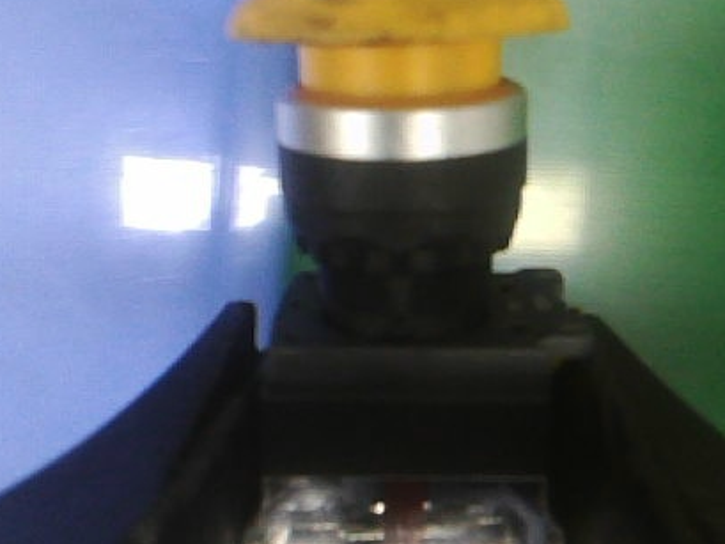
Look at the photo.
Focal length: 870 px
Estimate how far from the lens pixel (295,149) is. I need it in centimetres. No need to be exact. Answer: Depth: 10 centimetres.
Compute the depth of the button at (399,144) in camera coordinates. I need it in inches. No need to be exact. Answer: Looks like 4 inches.
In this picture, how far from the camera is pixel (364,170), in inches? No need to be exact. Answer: It's 4 inches away.
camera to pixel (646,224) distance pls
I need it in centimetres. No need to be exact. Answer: I'd estimate 19 centimetres.
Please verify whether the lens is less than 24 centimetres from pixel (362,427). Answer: yes
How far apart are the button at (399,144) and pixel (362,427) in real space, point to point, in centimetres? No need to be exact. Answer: Around 3 centimetres.
